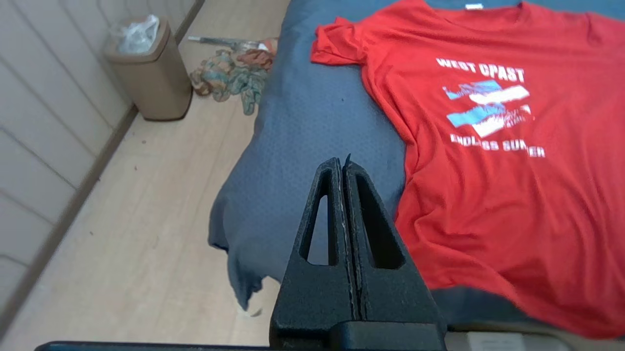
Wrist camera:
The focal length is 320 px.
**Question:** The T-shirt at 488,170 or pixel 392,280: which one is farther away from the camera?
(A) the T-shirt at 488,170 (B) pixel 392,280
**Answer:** (A) the T-shirt at 488,170

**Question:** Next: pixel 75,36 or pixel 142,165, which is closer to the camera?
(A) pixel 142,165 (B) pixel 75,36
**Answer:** (B) pixel 75,36

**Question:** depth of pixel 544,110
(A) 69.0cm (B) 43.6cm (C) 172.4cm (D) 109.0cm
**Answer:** (B) 43.6cm

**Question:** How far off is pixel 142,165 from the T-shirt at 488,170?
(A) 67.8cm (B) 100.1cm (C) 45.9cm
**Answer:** (B) 100.1cm

